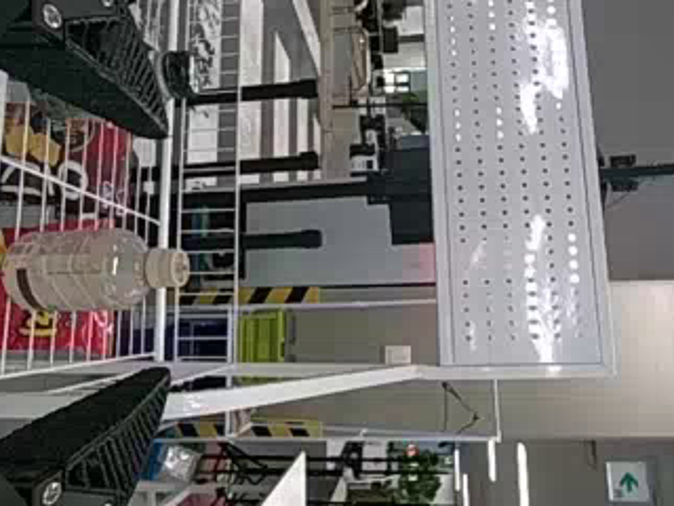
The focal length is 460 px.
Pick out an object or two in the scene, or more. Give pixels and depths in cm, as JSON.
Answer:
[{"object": "pale cap", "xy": [167, 270], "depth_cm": 34.6}]

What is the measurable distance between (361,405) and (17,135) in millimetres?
1821

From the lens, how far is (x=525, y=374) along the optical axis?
49.6cm

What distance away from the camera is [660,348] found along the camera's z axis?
1.928m

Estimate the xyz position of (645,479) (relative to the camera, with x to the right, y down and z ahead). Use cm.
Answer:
(179.5, 131.7, 258.7)

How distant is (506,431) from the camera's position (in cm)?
198.3

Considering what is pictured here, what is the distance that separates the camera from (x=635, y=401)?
6.269ft

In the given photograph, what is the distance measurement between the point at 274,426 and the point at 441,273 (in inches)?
71.43

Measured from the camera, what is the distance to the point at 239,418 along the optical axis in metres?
1.908

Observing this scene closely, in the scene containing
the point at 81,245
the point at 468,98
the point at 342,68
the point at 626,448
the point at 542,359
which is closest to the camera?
the point at 81,245

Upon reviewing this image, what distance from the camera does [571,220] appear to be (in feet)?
1.694

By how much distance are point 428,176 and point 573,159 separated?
94.5 centimetres

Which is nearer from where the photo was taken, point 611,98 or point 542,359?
point 542,359

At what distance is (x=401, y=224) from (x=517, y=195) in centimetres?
101.5

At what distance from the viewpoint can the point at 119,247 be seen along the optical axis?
34.8cm

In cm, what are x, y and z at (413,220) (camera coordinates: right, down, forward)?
(25.9, -11.0, 153.0)

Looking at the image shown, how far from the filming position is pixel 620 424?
1.906 metres
